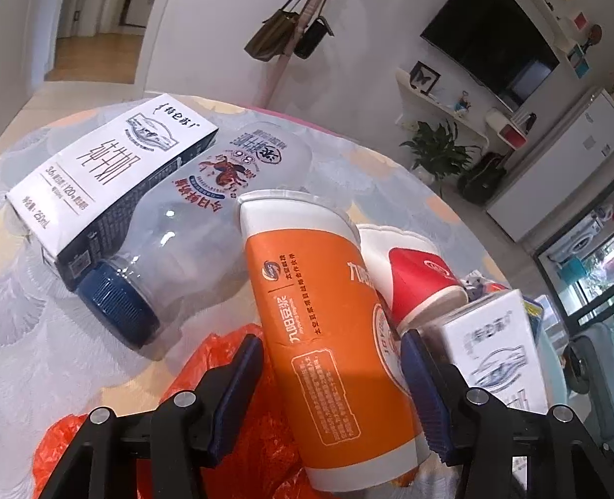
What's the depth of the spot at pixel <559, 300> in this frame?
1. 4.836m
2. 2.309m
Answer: 2.
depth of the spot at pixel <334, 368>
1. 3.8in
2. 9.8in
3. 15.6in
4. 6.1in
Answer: 1.
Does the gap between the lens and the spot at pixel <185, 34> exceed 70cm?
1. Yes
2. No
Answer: 1.
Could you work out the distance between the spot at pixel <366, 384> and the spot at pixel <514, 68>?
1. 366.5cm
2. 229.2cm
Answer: 2.
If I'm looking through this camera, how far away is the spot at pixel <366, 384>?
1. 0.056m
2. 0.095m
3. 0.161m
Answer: 2.
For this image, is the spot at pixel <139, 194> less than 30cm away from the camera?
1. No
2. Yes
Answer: 2.
